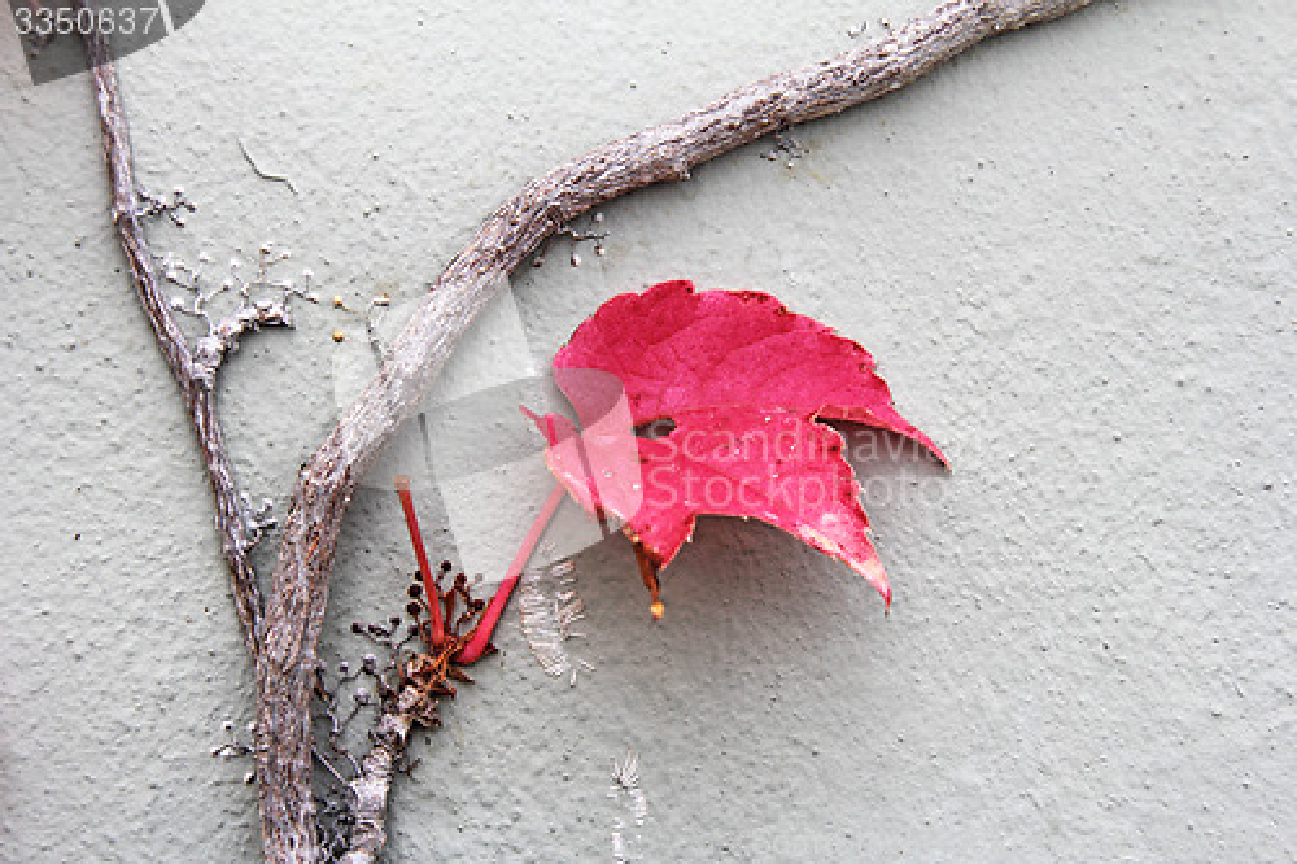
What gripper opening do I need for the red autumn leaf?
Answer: About 6.8 centimeters.
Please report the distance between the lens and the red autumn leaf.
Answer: About 27.2 centimeters.
